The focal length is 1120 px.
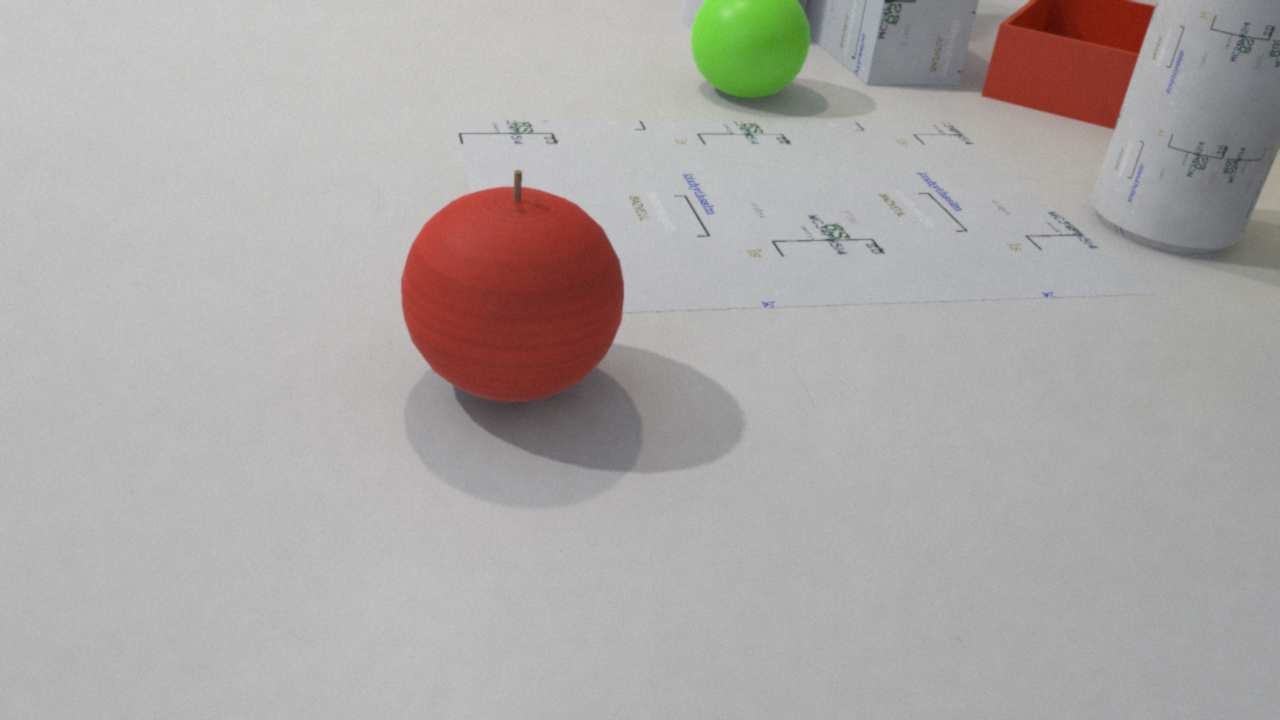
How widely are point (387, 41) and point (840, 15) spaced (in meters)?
0.30

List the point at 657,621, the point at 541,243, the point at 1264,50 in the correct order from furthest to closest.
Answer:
the point at 1264,50 > the point at 541,243 > the point at 657,621

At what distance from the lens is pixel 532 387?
0.37 m

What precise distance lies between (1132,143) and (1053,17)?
1.058 feet

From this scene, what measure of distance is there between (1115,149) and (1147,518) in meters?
0.25

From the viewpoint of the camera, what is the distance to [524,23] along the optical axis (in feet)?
2.54

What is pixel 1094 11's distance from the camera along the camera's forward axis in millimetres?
805

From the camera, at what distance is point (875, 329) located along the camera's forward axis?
0.46 meters

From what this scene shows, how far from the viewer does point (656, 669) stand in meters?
0.29

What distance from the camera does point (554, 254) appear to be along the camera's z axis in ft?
1.16

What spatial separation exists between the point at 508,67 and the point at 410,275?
1.188 feet

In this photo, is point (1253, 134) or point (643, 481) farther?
point (1253, 134)

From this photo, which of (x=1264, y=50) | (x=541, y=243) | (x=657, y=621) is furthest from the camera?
(x=1264, y=50)

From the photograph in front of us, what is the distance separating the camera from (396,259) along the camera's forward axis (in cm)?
47.2

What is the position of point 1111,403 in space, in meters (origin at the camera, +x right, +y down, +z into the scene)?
(0.179, 0.017, 0.427)

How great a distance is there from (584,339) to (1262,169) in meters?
0.36

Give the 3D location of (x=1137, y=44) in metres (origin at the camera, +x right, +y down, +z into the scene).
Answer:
(0.355, -0.225, 0.800)

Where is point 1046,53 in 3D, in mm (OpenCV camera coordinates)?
(253, -191, 699)

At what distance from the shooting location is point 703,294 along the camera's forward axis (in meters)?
0.47

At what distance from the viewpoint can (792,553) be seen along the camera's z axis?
1.111 feet

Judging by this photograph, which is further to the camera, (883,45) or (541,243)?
(883,45)

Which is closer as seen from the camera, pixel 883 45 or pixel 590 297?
pixel 590 297

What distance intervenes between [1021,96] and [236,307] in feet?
1.69
